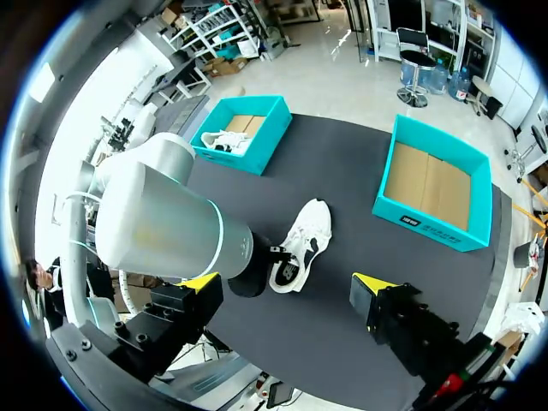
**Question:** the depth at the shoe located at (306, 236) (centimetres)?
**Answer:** approximately 47 centimetres

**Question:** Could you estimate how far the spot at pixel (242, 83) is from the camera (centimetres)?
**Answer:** approximately 235 centimetres

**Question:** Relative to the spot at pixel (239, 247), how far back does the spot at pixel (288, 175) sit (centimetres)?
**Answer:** approximately 42 centimetres

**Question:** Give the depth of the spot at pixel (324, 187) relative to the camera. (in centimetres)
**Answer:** approximately 58 centimetres

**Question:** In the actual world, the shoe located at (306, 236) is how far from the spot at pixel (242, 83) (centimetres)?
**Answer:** approximately 297 centimetres

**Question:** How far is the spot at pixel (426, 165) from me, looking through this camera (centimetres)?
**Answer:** approximately 47 centimetres

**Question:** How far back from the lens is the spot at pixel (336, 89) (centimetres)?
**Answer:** approximately 170 centimetres

